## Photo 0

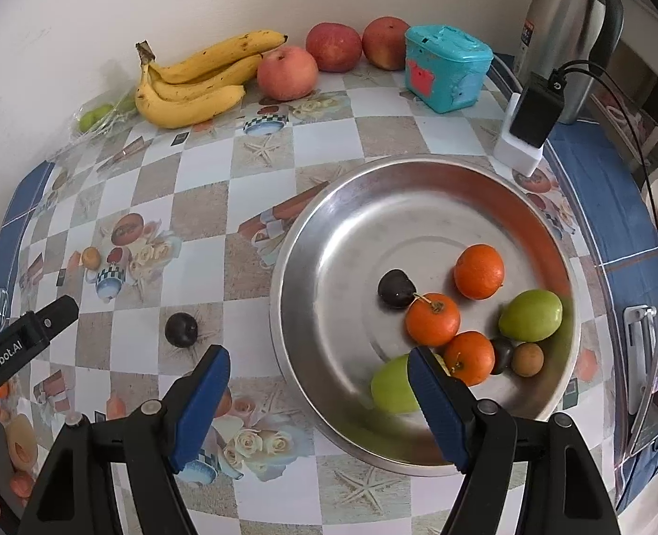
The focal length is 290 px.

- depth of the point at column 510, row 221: 21.0cm.
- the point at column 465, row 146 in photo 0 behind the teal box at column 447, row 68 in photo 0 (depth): 4.0cm.
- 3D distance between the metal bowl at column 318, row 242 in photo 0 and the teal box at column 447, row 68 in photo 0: 22.1cm.
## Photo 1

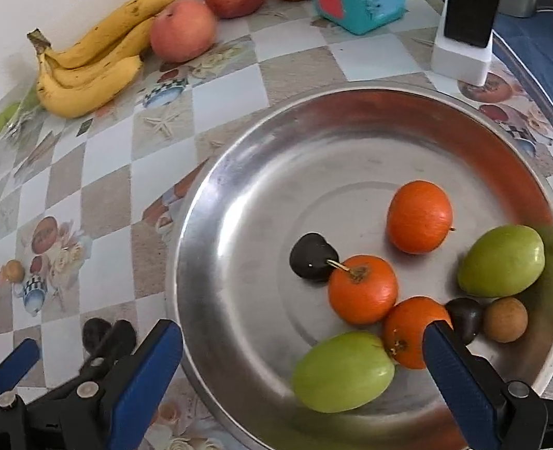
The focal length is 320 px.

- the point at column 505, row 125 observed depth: 18.8cm.
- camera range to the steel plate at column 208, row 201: 19.8cm.
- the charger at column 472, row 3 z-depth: 15.3cm.
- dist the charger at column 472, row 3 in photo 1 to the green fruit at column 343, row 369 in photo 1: 25.1cm.
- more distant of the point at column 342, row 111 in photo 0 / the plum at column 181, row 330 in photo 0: The point at column 342, row 111 in photo 0.
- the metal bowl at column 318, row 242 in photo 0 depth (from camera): 21.6cm.
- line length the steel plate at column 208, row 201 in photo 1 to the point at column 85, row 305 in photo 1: 14.9cm.
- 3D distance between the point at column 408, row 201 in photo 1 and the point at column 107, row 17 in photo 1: 39.2cm.
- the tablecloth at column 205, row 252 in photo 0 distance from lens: 24.3cm.
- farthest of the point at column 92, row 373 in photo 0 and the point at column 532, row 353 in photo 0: The point at column 92, row 373 in photo 0.
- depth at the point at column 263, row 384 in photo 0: 19.8cm.
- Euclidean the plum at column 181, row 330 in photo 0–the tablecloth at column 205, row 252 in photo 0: 7.6cm.
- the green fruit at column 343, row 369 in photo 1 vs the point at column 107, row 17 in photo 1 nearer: The green fruit at column 343, row 369 in photo 1.
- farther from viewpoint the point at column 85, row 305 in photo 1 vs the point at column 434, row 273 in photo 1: The point at column 85, row 305 in photo 1.
